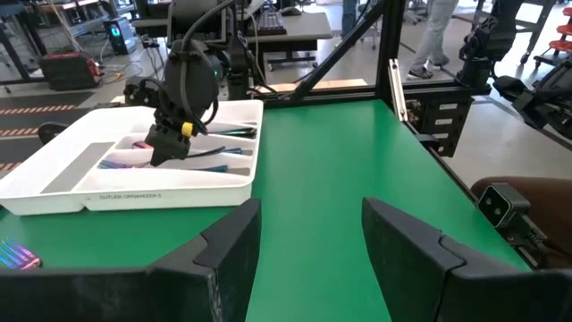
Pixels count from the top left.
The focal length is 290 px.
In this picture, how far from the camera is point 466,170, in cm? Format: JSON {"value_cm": 193.8}
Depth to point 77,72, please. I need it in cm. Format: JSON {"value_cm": 337.1}
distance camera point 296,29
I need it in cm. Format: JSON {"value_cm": 126.6}
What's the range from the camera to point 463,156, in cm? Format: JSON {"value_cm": 206.8}
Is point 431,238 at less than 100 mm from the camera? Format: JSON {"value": true}
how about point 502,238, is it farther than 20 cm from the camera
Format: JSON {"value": true}
